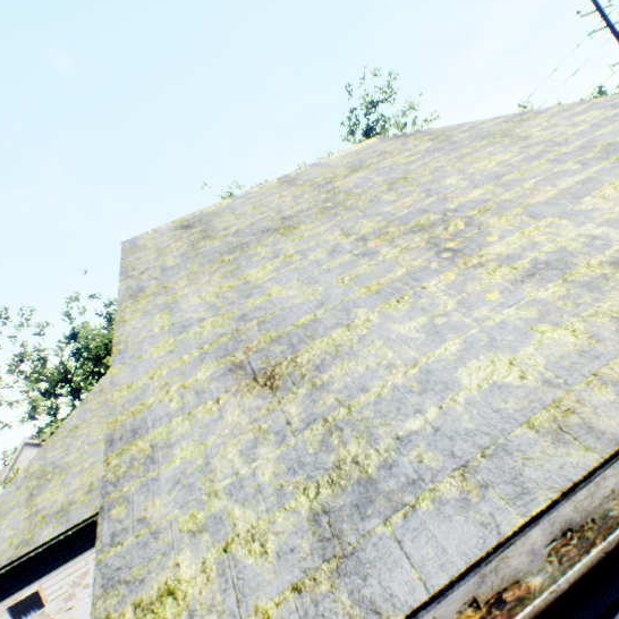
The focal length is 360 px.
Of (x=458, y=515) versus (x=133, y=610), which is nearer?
(x=458, y=515)

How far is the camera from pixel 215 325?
351 cm

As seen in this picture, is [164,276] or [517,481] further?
[164,276]

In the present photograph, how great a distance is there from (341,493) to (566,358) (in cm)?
149

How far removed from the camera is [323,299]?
331 centimetres

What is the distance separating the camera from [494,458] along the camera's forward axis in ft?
5.61

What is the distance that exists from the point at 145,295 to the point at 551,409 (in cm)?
436

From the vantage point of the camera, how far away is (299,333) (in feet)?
9.85

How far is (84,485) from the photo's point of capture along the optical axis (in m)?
11.0

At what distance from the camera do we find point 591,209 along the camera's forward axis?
125 inches

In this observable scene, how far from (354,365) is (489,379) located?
863 millimetres

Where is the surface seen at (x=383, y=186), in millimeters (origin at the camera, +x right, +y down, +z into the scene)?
(1099, -1808, 5284)

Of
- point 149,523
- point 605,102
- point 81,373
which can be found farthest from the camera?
point 81,373

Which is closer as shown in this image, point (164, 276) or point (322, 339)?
point (322, 339)

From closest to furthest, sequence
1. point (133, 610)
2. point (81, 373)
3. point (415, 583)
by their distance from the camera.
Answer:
1. point (415, 583)
2. point (133, 610)
3. point (81, 373)

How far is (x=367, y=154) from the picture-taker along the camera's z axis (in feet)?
22.9

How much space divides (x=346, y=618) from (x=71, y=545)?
12.1 metres

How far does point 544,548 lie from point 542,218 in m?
2.87

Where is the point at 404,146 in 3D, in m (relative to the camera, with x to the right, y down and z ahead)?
(1.78, -3.04, 6.71)

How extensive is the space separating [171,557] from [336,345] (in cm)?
159

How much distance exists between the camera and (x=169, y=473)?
89.1 inches

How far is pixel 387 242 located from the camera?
3.85 metres

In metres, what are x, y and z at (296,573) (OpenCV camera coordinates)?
(-0.05, 1.16, 1.60)
